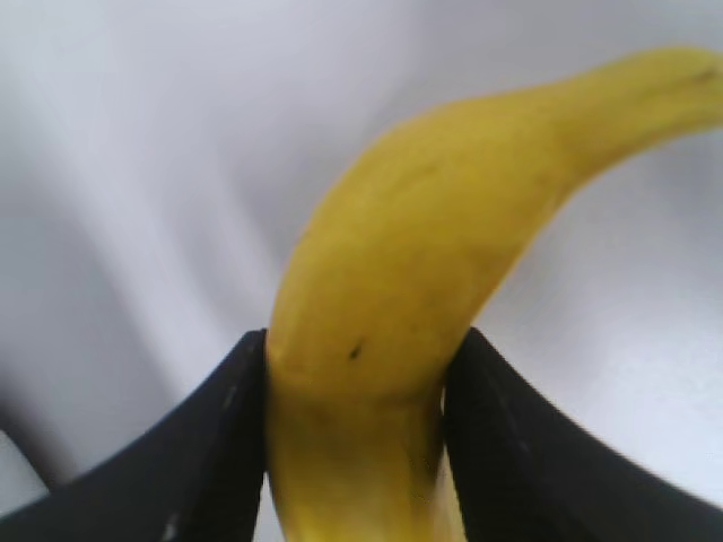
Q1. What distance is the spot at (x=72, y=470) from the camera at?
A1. 21.7 centimetres

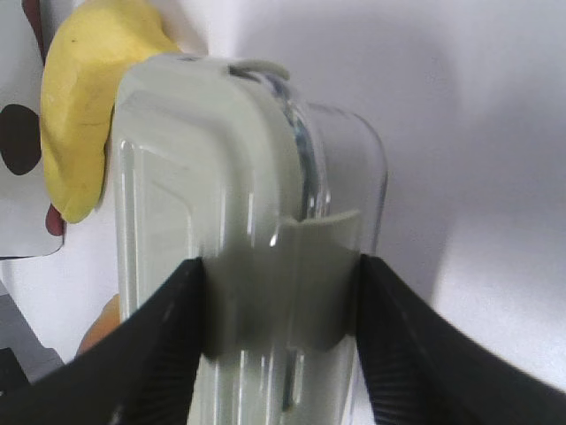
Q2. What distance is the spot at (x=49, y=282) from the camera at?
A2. 45.4 centimetres

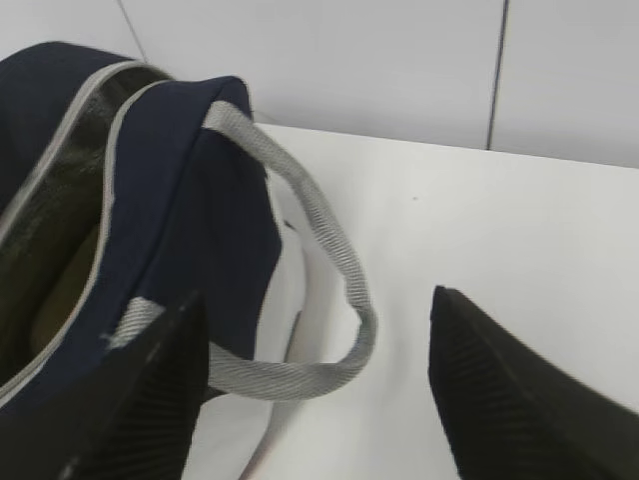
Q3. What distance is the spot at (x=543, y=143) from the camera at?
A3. 50.7 centimetres

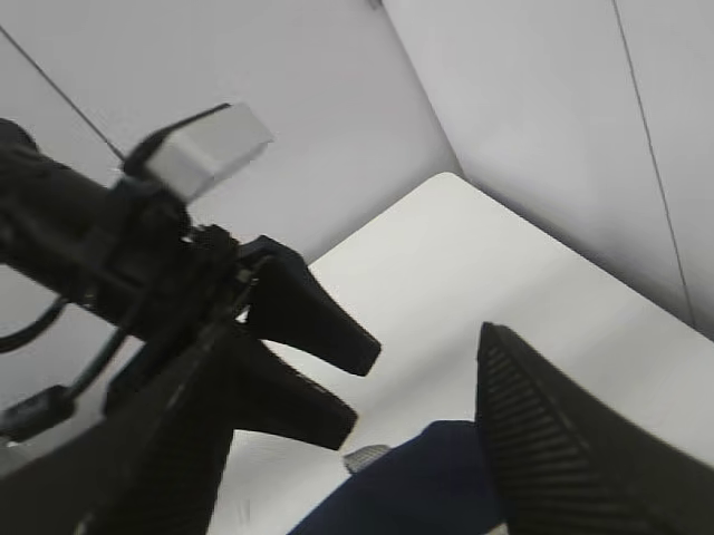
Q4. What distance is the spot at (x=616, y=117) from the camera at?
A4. 43.0 centimetres

